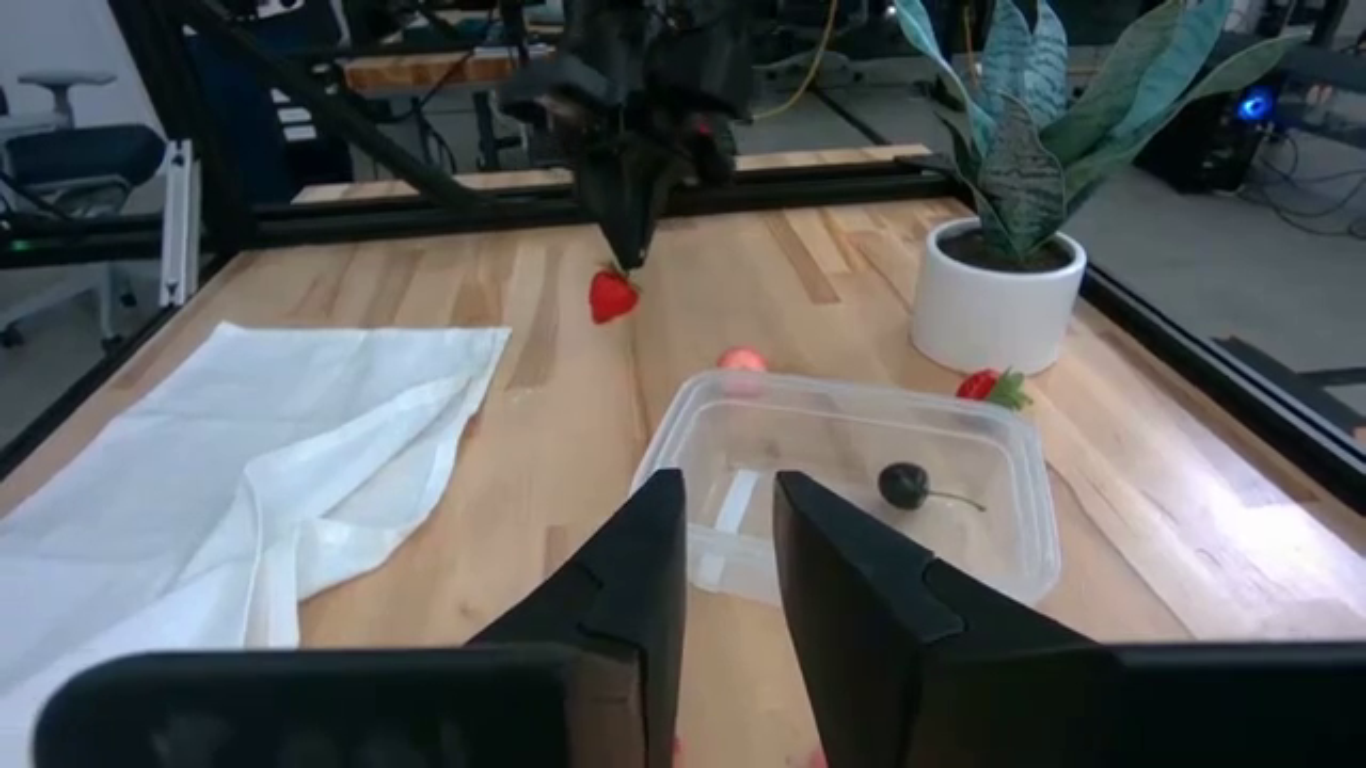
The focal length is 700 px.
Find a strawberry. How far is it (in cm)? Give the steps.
Pixel: (993, 387)
Edges: (968, 380), (1024, 392)
Size in pixels = √((1024 - 968)² + (392 - 380)²) = 57 px
Actual size ≈ 3.1 cm
Distance from the camera = focal length · actual size / size in pixels = 700 · 3.1 / 57 = 38.1 cm
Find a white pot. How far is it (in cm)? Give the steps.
Pixel: (993, 316)
Edges: (919, 286), (1070, 313)
Size in pixels = √((1070 - 919)² + (313 - 286)²) = 153 px
Actual size ≈ 9.3 cm
Distance from the camera = focal length · actual size / size in pixels = 700 · 9.3 / 153 = 42.5 cm
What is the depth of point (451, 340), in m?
0.515
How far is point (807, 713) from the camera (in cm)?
27.0
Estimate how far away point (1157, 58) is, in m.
0.349
